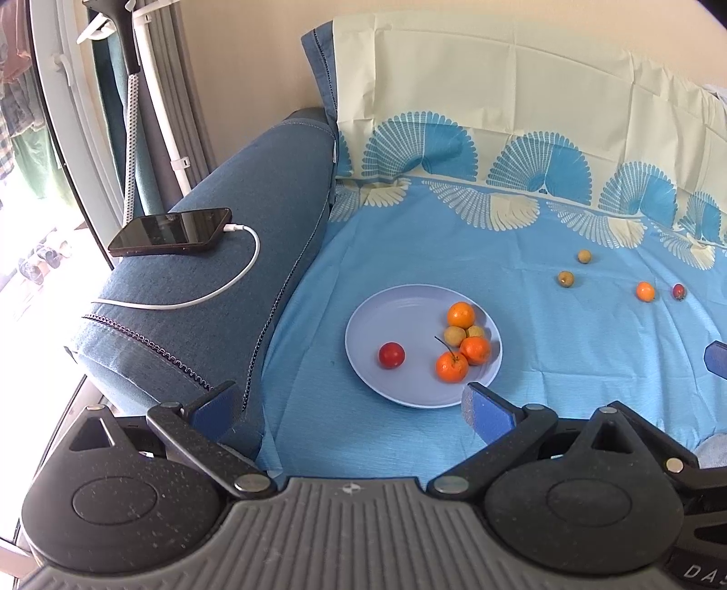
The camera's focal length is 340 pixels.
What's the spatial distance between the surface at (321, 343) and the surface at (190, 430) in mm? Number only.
366
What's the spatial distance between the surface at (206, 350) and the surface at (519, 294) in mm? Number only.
444
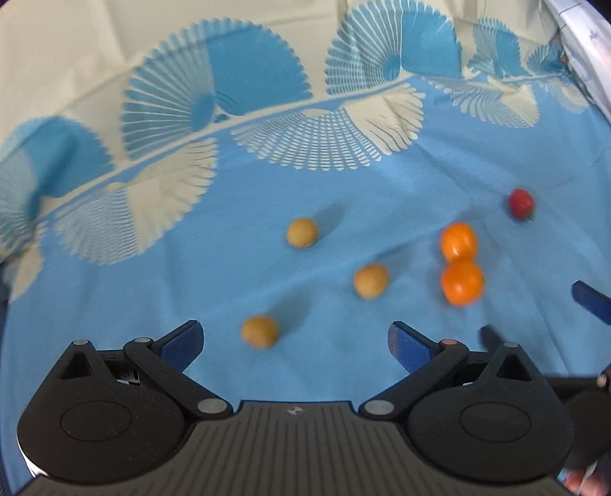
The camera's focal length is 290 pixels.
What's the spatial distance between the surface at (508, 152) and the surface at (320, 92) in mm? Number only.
274
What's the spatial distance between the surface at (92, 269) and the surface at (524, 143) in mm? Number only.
593
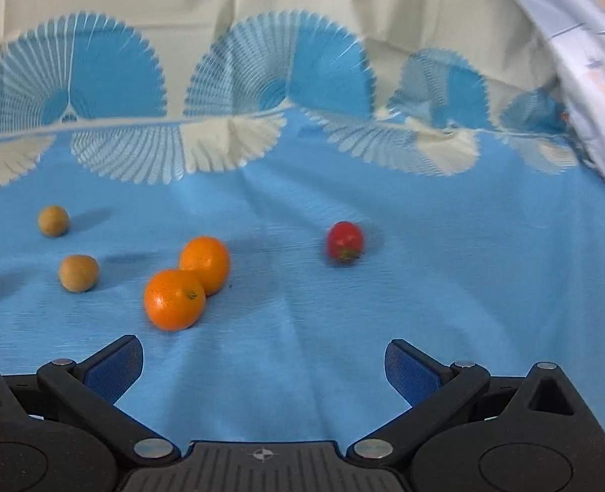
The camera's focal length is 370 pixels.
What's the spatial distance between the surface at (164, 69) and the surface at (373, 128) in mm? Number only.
282
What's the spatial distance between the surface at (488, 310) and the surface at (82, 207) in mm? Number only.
348
